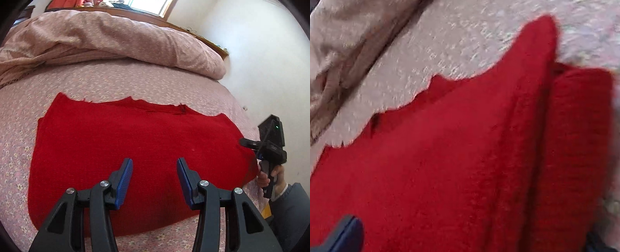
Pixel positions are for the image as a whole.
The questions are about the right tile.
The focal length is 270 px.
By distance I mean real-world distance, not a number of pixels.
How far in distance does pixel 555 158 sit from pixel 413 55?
319mm

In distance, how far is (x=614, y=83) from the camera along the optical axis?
114 mm

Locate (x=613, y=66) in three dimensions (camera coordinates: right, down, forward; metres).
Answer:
(0.074, -0.031, 0.119)

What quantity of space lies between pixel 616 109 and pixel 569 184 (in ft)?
0.16

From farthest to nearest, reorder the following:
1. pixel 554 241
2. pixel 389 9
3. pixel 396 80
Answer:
pixel 389 9
pixel 396 80
pixel 554 241

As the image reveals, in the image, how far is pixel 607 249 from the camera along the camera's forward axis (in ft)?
0.25

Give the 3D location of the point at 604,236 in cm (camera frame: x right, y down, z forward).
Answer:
(5.4, 4.1, 8.8)

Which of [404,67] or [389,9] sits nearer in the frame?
[404,67]

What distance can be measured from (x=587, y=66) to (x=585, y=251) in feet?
0.31

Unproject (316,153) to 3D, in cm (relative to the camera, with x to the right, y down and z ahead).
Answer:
(-40.7, 7.0, 66.1)

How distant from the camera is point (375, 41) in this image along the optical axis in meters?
0.49

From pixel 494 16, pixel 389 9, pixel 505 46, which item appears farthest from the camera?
pixel 389 9

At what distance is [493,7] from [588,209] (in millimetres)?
224

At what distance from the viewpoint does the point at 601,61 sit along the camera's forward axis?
127 mm

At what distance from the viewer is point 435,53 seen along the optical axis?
0.31 m

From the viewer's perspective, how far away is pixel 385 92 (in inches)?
15.43

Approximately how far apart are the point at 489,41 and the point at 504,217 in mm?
178

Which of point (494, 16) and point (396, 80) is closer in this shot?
point (494, 16)

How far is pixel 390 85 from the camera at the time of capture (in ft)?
1.28

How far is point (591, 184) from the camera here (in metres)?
0.09

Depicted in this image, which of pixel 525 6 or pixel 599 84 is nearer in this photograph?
pixel 599 84

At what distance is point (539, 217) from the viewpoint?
8.4 cm

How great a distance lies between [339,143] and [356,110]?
0.07 metres
